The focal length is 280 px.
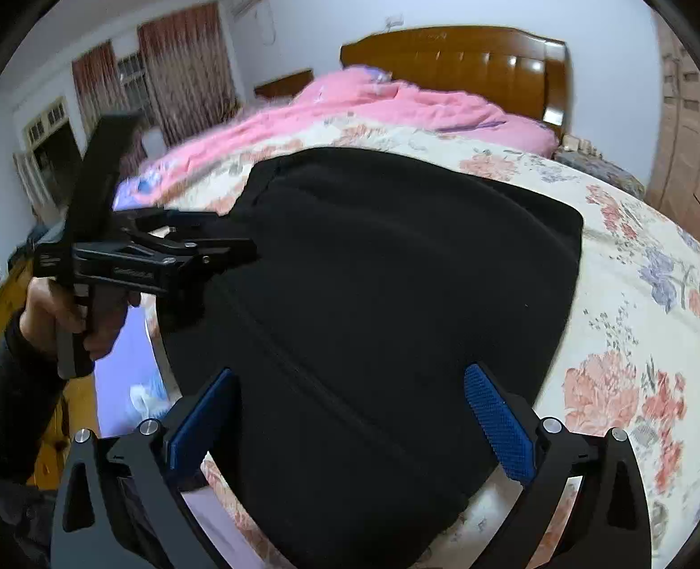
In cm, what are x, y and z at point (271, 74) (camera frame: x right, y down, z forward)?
(-100.3, -269.1, 267.6)

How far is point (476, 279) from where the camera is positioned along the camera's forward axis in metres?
0.134

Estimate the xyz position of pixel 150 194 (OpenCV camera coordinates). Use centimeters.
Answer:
(-62.5, -28.7, 67.1)

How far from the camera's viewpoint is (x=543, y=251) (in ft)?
0.482

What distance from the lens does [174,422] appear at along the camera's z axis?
6.4 centimetres

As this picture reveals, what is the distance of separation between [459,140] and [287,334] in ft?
1.622

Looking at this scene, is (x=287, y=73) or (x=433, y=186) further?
(x=287, y=73)

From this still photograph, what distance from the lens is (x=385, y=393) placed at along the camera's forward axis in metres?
0.099

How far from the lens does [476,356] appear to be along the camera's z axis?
110mm

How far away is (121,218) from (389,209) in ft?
0.706

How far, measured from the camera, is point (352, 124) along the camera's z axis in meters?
0.622

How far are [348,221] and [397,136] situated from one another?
42.3 cm

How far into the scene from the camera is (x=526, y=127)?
3.065 feet

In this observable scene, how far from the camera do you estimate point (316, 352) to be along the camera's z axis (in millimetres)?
113

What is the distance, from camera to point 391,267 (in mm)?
146

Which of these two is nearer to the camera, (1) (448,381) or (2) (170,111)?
(1) (448,381)

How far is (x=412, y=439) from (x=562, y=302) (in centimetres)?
12.7

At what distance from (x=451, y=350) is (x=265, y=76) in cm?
404.7

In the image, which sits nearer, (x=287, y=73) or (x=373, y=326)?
(x=373, y=326)

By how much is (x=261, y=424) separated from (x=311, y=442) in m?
0.022

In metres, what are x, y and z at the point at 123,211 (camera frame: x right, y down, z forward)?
(-0.197, -0.066, 0.175)

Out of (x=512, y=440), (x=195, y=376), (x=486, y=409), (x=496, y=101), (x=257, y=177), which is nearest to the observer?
(x=512, y=440)

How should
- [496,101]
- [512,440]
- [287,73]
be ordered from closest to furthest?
1. [512,440]
2. [496,101]
3. [287,73]
